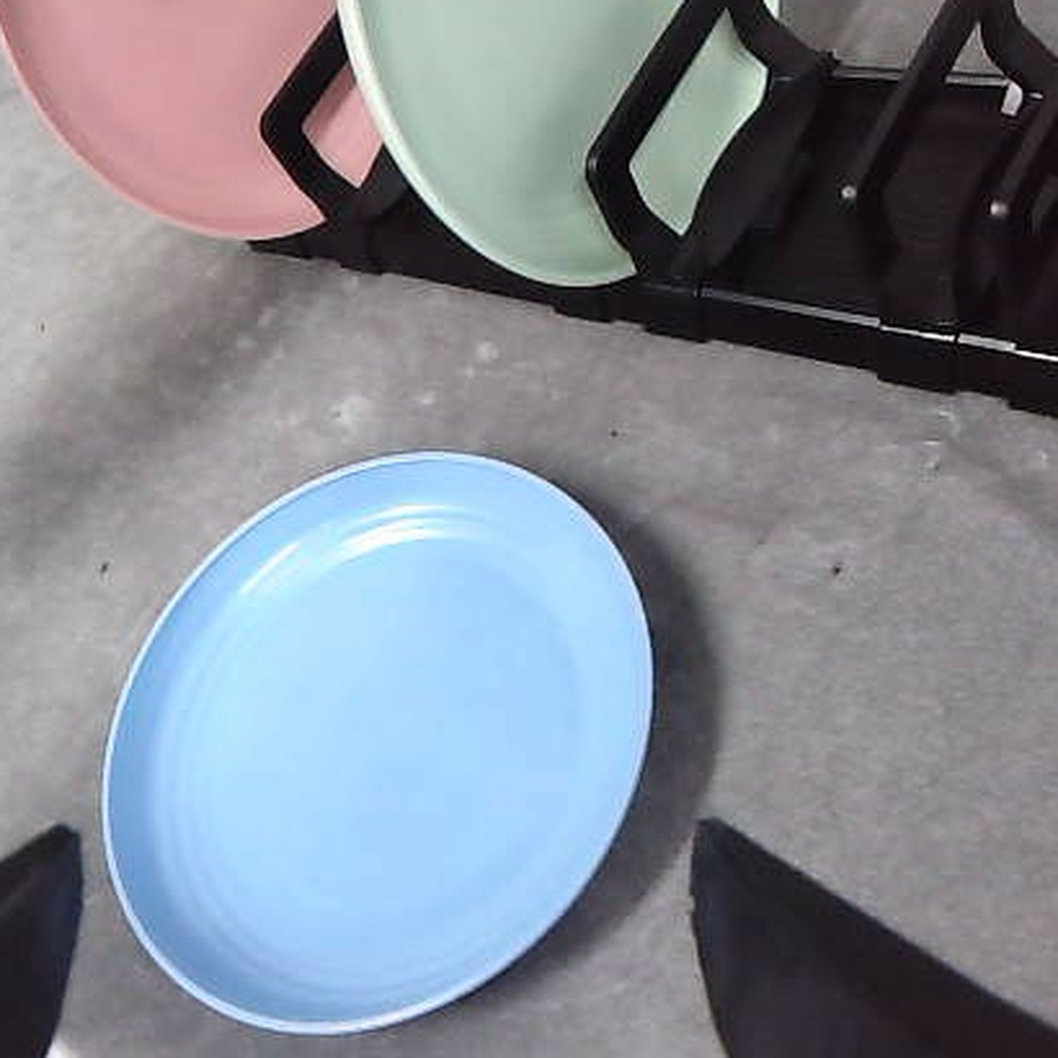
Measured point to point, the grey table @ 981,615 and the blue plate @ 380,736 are 18.6 centimeters apart.
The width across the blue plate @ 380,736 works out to 19.5 centimeters.
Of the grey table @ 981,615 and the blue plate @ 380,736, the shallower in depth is the grey table.
